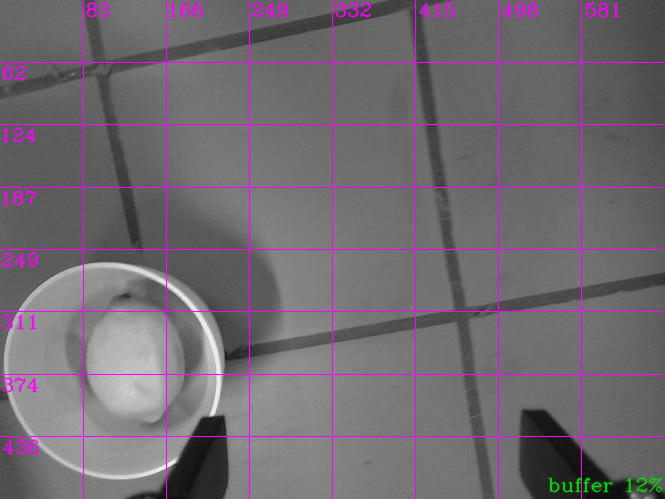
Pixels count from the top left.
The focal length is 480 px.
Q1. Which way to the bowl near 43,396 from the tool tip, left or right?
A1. Left.

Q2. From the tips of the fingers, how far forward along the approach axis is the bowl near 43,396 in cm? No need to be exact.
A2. 18 cm.

